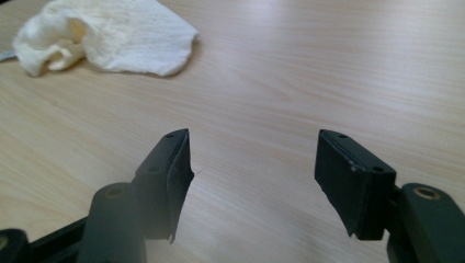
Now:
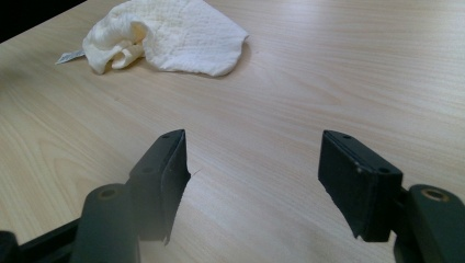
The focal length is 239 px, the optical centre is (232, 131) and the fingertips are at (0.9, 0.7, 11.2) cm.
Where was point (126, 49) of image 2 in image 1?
[65, 49]
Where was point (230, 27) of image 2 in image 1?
[180, 25]
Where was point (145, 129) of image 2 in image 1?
[87, 135]
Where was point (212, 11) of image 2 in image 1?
[160, 8]
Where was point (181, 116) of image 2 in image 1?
[127, 119]
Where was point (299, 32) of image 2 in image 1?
[250, 30]
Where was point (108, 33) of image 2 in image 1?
[42, 31]
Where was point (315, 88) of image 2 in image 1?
[265, 85]
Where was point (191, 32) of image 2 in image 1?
[138, 30]
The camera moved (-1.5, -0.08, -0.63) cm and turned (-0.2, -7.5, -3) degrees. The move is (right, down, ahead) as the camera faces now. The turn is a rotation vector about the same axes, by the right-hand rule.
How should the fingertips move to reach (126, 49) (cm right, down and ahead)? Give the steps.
Match in image 1: (65, 49)
Lens distortion: small, but the point shifts too little to triangulate reliably
Estimated depth ≈ 28.6 cm
Right of the camera = (x - centre x) · depth / focal length = (126 - 232) · 28.6 / 239 = -12.7 cm
Down from the camera = (y - centre y) · depth / focal length = (49 - 131) · 28.6 / 239 = -9.8 cm
Offset = (right, down, depth) - fingertips = (-12.7, -9.8, 28.6) - (0.9, 0.7, 11.2) = (-13.6, -10.5, 17.4) cm
Is that point where the fingertips would close? no
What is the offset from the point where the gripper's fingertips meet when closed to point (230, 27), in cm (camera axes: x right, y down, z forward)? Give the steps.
Match in image 1: (180, 25)
Lens distortion: small
Corrected for the turn = (180, 25) rotated by (0.2, 7.5, 3) degrees = (217, 24)
Parallax in x = 217 - 230 = -13 px
Pixels from centre = 217 - 232 = -15 px
Depth = (focal length · move right - pixels from centre · move ahead) / parallax = (239 · (-1.5) - (-15) · (-0.63)) / (-13) = (-358.5 - 9.45) / (-13) = -367.95 / (-13) = 28.3 cm
Right of the camera = (x - centre x) · depth / focal length = (230 - 232) · 28.3 / 239 = -0.2 cm
Down from the camera = (y - centre y) · depth / focal length = (27 - 131) · 28.3 / 239 = -12.3 cm
Offset = (right, down, depth) - fingertips = (-0.2, -12.3, 28.3) - (0.9, 0.7, 11.2) = (-1.1, -13.0, 17.1) cm
Is that point where the fingertips would close? no
